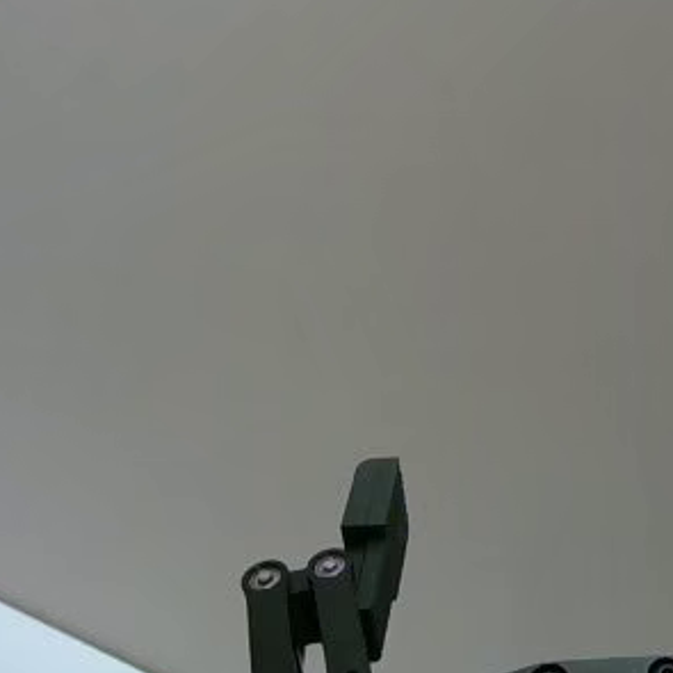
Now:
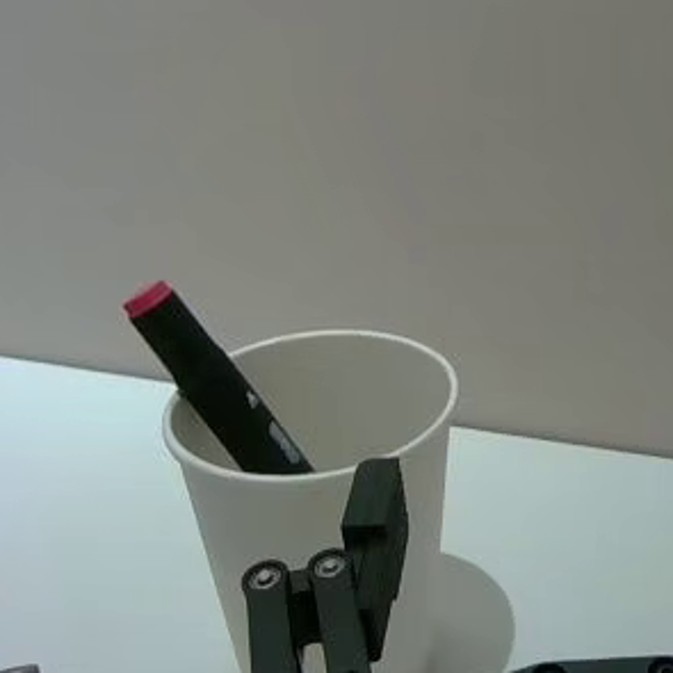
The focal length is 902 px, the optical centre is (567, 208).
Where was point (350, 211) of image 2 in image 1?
[562, 543]
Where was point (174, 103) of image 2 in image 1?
[366, 361]
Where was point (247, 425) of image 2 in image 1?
out of view
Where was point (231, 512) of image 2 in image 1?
out of view
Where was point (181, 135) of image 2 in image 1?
[365, 402]
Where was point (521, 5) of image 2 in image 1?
out of view
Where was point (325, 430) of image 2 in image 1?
out of view
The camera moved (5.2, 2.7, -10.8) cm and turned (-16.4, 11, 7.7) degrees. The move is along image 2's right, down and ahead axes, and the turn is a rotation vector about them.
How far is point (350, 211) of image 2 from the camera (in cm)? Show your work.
In image 1: (562, 543)
Lens distortion: small
Without the rotation = (562, 543) rotated by (16.4, -11, -7.7) degrees = (418, 283)
Parallax in y = 283 - 211 = 72 px
Pixels from centre = 283 - 208 = 75 px
Depth = (focal length * move down - pixels from centre * move ahead) / parallax = (902 * 2.7 - 75 * (-10.8)) / 72 = (2435.4 - (-810)) / 72 = 3245.4 / 72 = 45.1 cm
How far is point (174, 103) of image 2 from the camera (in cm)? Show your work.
In image 1: (366, 361)
Lens distortion: small
Without the rotation = (366, 361) rotated by (16.4, -11, -7.7) degrees = (183, 141)
Parallax in y = 141 - 103 = 38 px
Pixels from centre = 141 - 208 = -67 px
Depth = (focal length * move down - pixels from centre * move ahead) / parallax = (902 * 2.7 - (-67) * (-10.8)) / 38 = (2435.4 - 723.6) / 38 = 1711.8 / 38 = 45.0 cm
